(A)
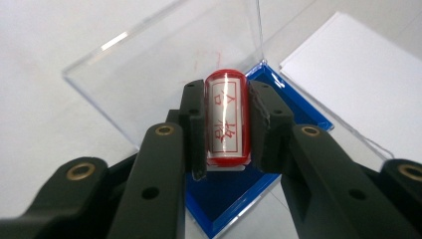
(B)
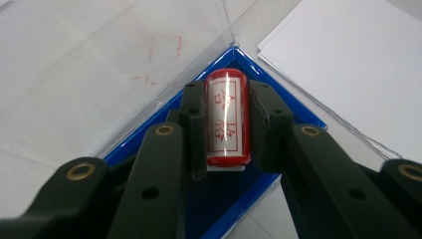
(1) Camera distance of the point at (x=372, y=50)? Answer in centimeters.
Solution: Around 16.2 centimetres.
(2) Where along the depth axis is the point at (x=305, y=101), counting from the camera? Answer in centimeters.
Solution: Around 15.6 centimetres.
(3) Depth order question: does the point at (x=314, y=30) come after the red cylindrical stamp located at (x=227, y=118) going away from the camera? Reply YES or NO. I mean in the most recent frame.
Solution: YES.
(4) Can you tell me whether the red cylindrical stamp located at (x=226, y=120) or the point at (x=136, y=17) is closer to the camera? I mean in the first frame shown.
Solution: The red cylindrical stamp located at (x=226, y=120).
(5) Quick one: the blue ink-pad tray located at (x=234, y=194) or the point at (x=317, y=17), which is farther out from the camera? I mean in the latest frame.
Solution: The point at (x=317, y=17).
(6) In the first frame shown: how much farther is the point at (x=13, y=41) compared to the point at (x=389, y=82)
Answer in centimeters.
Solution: Around 3.6 centimetres.
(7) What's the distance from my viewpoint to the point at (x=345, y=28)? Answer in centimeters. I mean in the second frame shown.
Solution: Around 16.9 centimetres.
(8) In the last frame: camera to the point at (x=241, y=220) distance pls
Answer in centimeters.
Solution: Around 13.8 centimetres.
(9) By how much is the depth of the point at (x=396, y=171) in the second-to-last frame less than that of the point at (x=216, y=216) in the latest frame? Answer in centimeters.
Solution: 6.3 centimetres.
